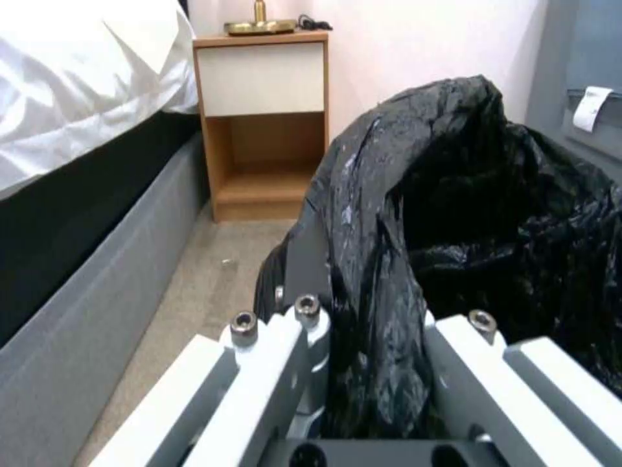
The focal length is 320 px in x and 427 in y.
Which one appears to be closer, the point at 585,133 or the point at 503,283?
the point at 503,283

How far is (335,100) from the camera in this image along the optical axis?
1.27m

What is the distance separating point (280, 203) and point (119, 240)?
0.53 m

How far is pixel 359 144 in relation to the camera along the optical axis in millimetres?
127

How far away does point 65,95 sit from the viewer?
46.4 cm

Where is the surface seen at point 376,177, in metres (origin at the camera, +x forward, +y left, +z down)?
(0.116, -0.024, -0.015)

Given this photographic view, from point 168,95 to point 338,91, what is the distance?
2.261 ft

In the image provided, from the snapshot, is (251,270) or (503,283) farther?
(251,270)

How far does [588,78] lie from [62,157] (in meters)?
1.48

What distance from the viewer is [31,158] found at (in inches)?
16.56

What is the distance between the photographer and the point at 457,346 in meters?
0.08

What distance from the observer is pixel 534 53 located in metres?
1.21

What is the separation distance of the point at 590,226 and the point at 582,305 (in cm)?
3.5

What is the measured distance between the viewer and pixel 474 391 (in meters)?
0.07

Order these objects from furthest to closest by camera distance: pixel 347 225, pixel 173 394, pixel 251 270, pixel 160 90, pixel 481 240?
pixel 251 270, pixel 160 90, pixel 481 240, pixel 347 225, pixel 173 394

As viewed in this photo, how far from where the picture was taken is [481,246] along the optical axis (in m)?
0.20

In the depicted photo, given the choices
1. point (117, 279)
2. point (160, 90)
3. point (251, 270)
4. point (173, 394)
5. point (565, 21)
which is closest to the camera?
point (173, 394)

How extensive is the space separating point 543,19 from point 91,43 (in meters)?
1.44

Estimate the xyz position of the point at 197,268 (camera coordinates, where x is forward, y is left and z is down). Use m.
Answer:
(0.904, 0.322, 0.076)

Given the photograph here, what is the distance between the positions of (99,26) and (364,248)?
64.6 cm

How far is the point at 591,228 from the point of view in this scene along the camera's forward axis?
0.18m

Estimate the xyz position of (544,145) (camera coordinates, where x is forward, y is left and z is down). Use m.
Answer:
(0.185, -0.139, -0.039)

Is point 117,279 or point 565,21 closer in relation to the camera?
point 117,279
